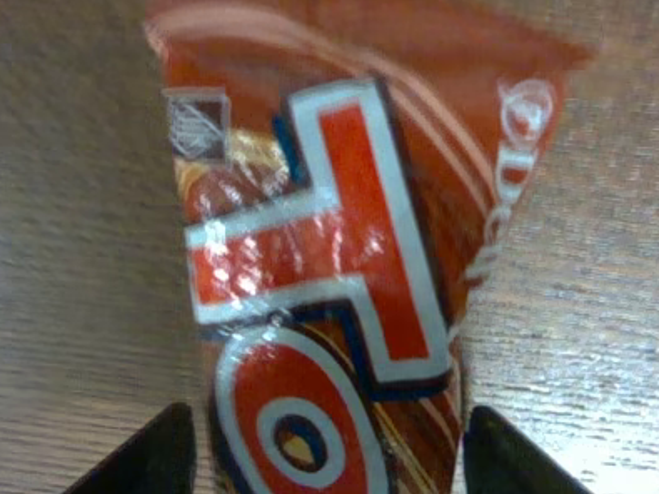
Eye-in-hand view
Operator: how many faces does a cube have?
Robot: a cube has six faces.
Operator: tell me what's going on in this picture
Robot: a close-up of a shiny brown wrapper with big red letters outlined in white, lying on a wood-grain surface with two dark gripper tips at the bottom edge.
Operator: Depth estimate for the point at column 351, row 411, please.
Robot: 7.4cm
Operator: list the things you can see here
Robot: brown wrapped packet, wood-look surface, two dark gripper tips
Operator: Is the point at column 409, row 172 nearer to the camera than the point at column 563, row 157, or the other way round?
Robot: The point at column 409, row 172
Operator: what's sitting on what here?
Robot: the shiny brown packet is on the wood-grain surface.
